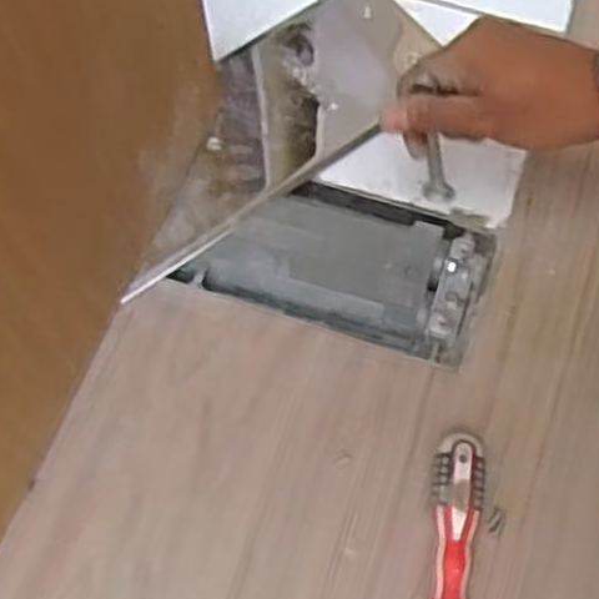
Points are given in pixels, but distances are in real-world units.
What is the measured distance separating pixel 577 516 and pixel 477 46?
0.29 meters

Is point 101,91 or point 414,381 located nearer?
point 101,91

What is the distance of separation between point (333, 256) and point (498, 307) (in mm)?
118

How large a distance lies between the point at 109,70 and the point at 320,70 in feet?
0.72

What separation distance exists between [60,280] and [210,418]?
13.4 cm

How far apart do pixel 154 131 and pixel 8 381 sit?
0.596ft

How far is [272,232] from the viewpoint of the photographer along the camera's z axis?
2.124ft

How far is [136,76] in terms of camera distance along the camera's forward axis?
0.54 metres

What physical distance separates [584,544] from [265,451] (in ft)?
0.66

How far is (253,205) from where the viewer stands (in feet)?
2.15

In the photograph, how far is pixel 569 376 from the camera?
58.9 cm

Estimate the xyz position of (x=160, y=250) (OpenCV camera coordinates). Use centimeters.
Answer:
(-9.6, -3.4, 64.3)

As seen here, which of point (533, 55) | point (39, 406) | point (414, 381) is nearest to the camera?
point (533, 55)

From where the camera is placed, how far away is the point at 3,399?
0.50 metres

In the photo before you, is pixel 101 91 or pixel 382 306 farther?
pixel 382 306

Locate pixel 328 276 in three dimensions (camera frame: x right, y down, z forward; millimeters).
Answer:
(20, -16, 635)

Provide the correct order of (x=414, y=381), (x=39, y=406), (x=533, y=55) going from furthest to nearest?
1. (x=414, y=381)
2. (x=39, y=406)
3. (x=533, y=55)

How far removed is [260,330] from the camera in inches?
24.45

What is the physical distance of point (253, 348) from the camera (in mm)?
617

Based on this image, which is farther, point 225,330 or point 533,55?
point 225,330

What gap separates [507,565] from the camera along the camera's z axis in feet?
1.81

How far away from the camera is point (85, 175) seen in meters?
0.52

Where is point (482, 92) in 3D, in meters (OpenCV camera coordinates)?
(0.099, -0.112, 0.497)
